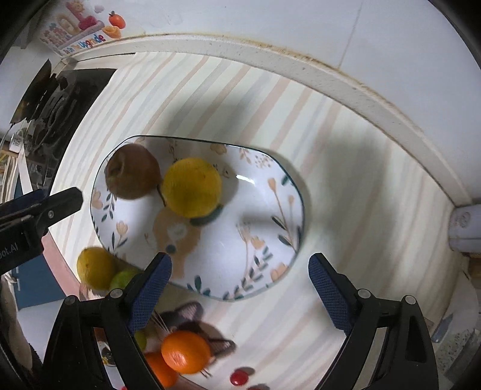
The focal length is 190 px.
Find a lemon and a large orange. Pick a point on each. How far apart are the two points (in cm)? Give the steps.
Lemon: at (191, 190), depth ≈ 15.6 cm
Large orange: at (186, 352), depth ≈ 15.0 cm
Offset in the image plane ≈ 17.8 cm
Depth offset = 15.6 - 15.0 = 0.6 cm
Distance = √(offset in the image plane² + depth offset²) = √(17.8² + 0.6²) = 17.8 cm
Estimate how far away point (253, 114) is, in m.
0.217
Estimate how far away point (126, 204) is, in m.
0.217
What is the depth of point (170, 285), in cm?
20.5
